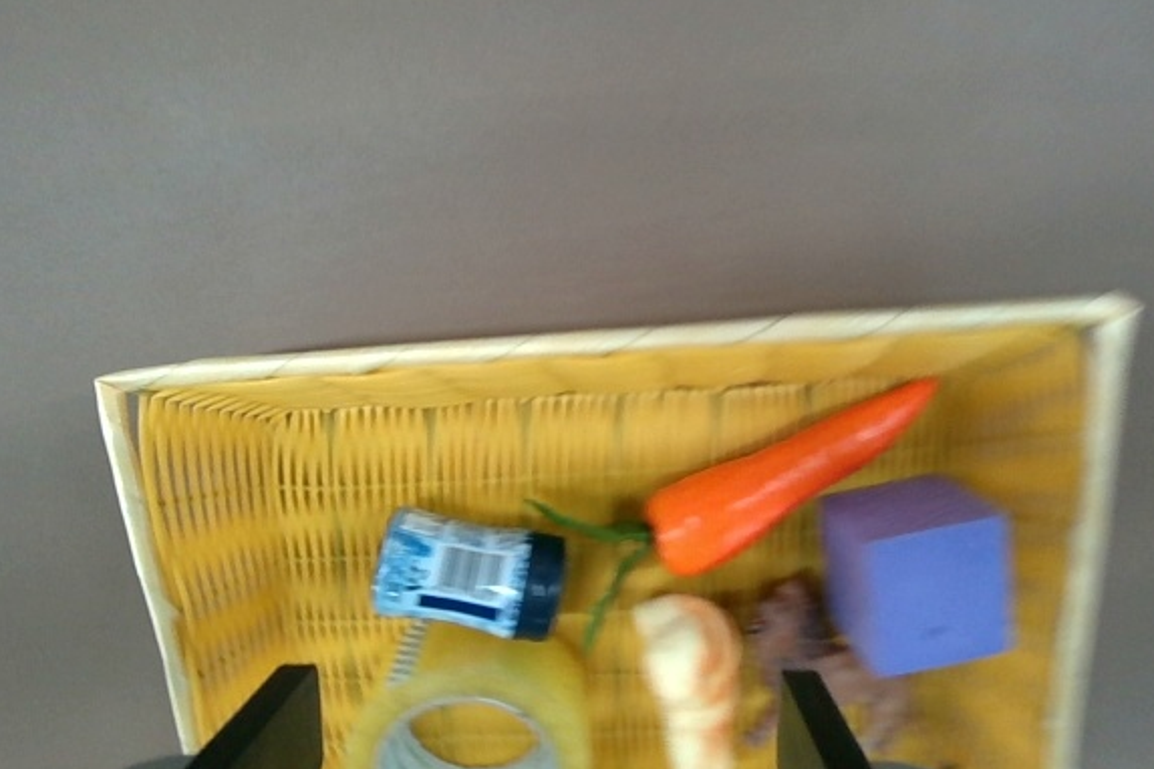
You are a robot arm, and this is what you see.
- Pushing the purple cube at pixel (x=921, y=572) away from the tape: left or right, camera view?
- Right.
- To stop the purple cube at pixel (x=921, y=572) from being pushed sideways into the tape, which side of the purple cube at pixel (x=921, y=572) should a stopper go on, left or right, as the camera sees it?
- Left.
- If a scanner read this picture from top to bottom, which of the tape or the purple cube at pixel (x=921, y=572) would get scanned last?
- The tape.
